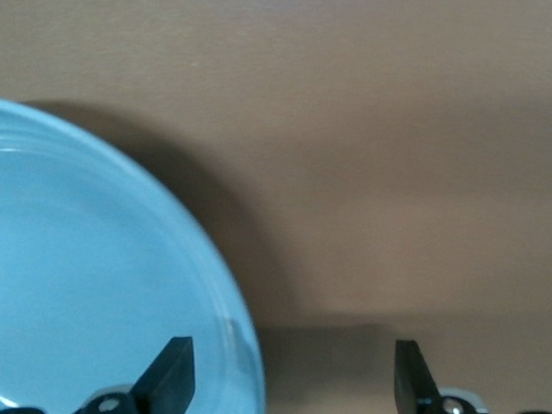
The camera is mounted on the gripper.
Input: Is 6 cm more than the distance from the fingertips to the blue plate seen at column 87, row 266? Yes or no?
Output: No
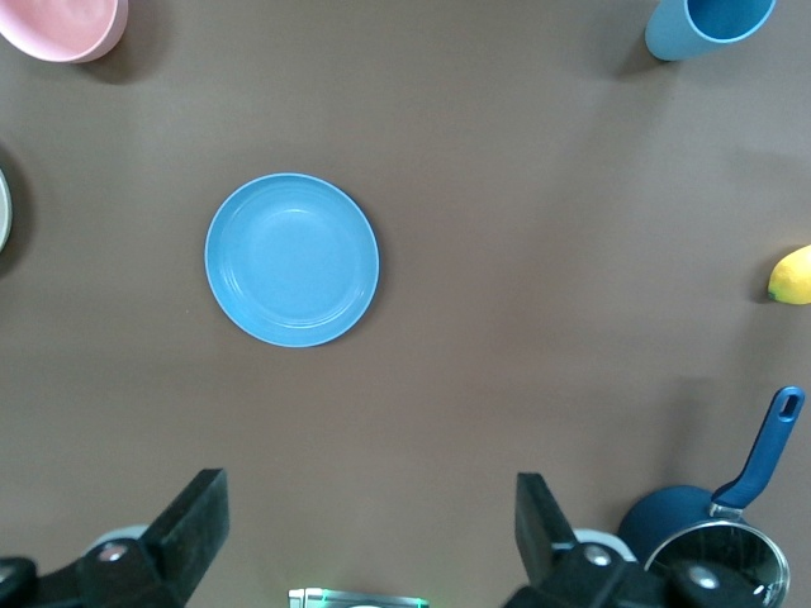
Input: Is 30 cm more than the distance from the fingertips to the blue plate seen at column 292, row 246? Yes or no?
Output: No
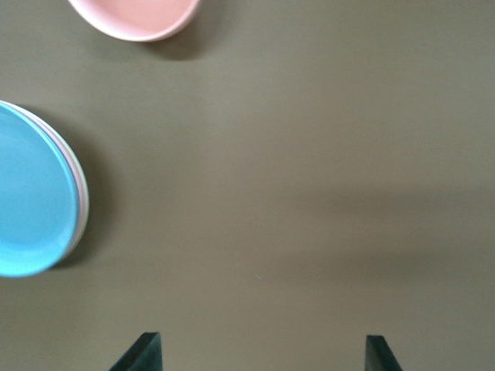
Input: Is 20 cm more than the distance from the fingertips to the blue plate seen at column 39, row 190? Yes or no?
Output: No
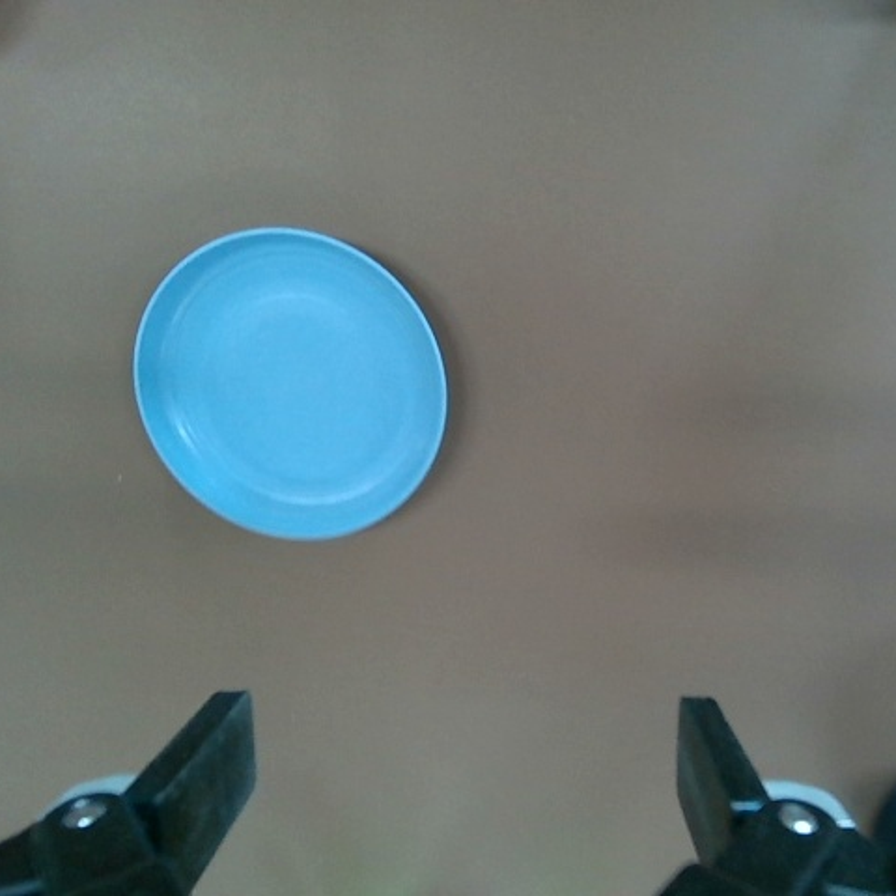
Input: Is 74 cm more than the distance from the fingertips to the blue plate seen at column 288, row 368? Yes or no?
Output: Yes
